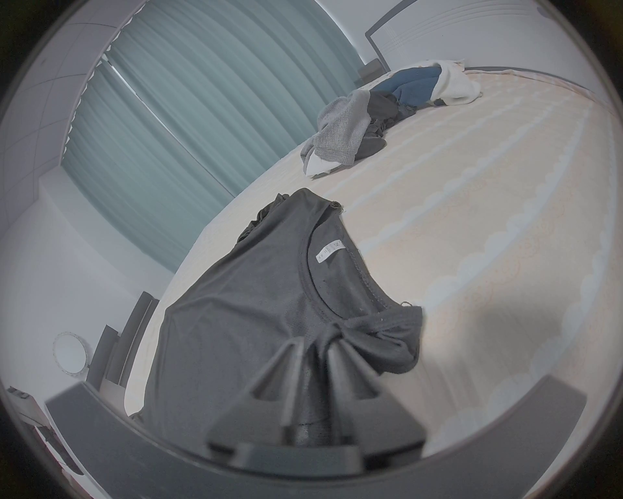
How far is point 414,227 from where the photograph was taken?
139 millimetres

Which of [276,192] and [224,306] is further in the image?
[276,192]

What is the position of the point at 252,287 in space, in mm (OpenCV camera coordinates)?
(-82, 54, 225)

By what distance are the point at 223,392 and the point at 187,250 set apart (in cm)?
236.9

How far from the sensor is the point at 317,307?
14.6 centimetres

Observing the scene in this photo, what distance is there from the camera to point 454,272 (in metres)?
0.10

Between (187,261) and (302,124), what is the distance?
136.4cm

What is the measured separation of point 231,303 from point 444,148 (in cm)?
38.2

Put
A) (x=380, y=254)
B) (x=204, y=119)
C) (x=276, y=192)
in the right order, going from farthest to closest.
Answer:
(x=204, y=119) → (x=276, y=192) → (x=380, y=254)

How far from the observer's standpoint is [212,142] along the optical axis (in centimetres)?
121.7

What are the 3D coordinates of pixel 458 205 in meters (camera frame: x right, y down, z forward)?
(0.134, -0.039, 0.121)

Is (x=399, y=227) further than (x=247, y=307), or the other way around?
(x=247, y=307)

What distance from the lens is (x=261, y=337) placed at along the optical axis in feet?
0.52

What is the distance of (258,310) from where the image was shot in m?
0.19

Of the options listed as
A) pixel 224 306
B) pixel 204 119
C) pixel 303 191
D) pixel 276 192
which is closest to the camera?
pixel 224 306

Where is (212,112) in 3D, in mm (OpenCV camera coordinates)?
(-836, -1156, 1050)

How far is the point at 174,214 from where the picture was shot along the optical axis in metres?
1.59

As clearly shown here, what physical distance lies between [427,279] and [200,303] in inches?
15.67

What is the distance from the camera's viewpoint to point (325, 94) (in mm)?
1117

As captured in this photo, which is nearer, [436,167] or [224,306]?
[436,167]

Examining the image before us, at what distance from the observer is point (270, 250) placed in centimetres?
25.3

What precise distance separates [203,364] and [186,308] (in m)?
0.24

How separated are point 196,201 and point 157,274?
1.41 m
